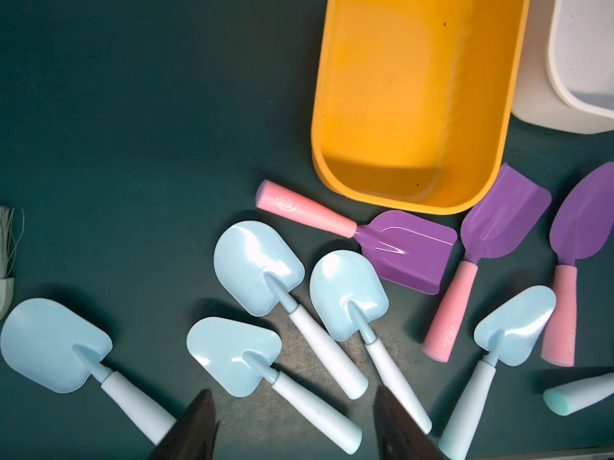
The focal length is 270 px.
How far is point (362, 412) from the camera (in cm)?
30.4
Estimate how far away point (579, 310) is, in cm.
32.3
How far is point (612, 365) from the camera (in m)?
0.334
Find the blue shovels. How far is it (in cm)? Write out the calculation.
Pixel: (257, 264)
Opposite edges: (226, 230), (361, 395)
Apparent size = sqrt((361 - 226)^2 + (395 - 230)^2) = 213 px
Actual size ≈ 20.2 cm
Distance = focal length * actual size / apparent size = 270 * 20.2 / 213 = 25.6 cm
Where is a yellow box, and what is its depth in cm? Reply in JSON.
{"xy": [414, 206], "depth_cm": 22.6}
